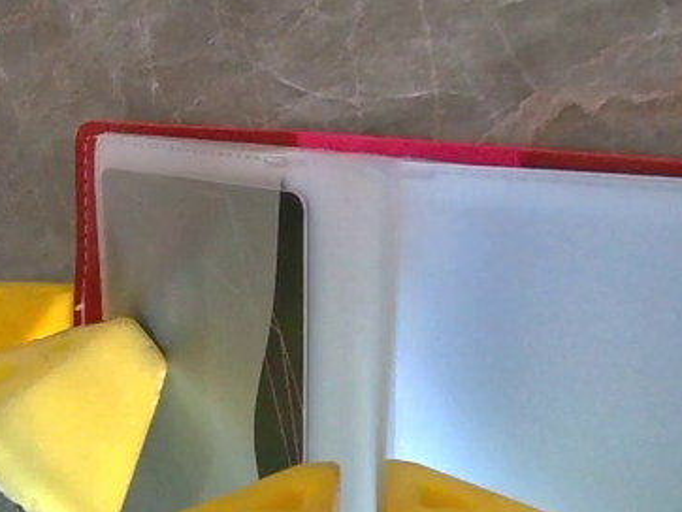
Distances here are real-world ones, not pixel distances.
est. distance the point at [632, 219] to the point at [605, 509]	3.7 centimetres
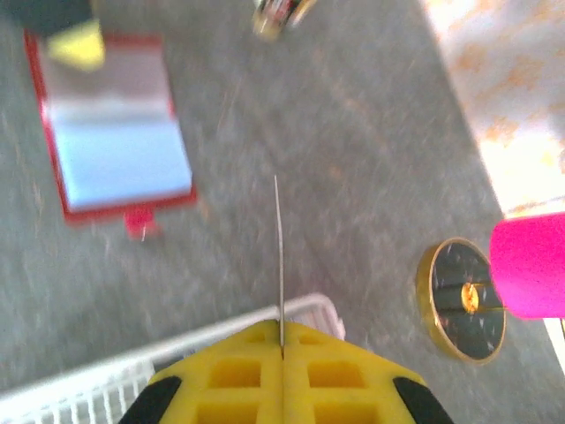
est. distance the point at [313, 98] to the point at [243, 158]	13.8 centimetres
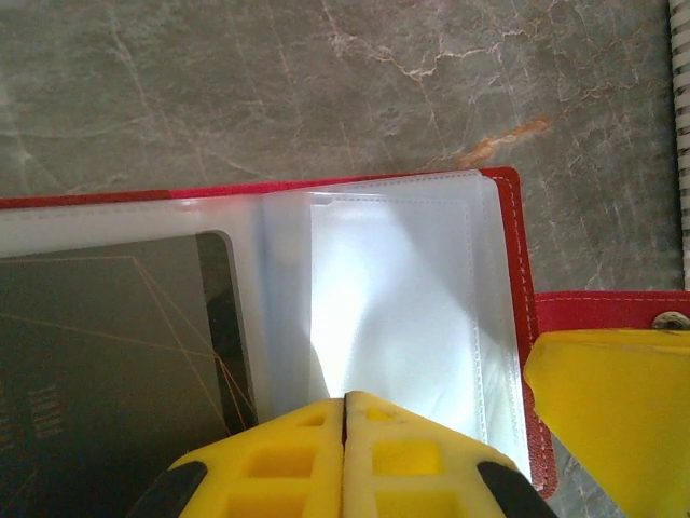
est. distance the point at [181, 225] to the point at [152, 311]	1.7 centimetres
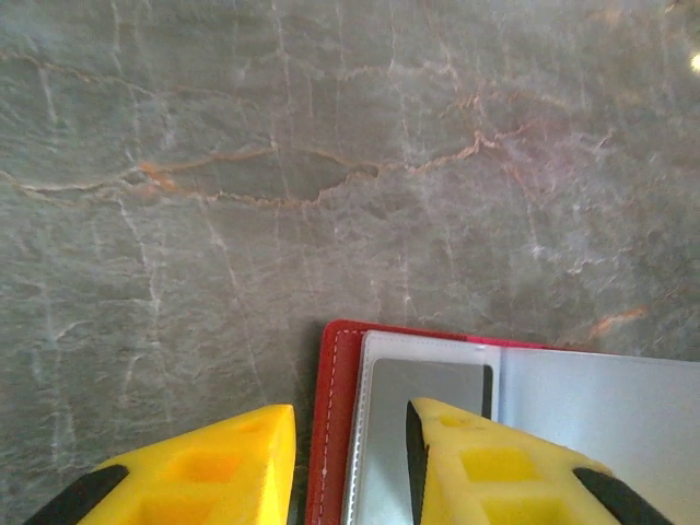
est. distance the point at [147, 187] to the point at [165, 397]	5.2 centimetres
